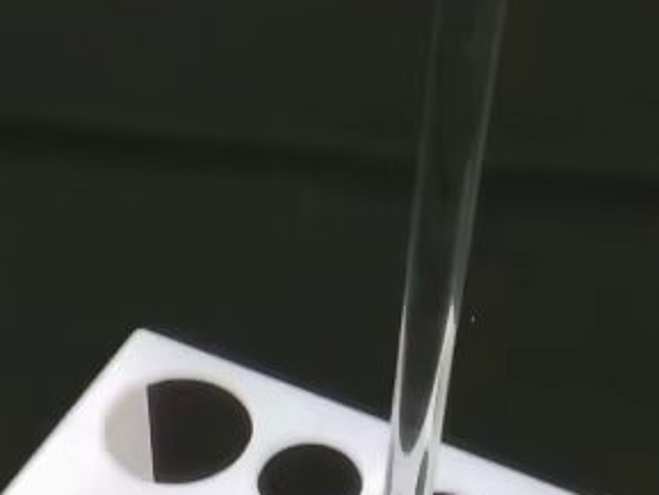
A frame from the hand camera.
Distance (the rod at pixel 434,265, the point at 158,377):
12.4 cm.
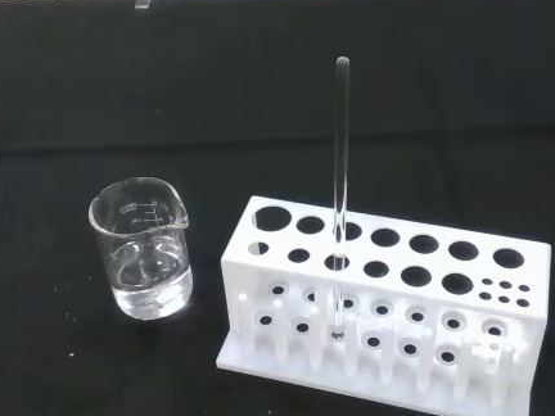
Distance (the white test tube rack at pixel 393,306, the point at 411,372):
6.6 cm.
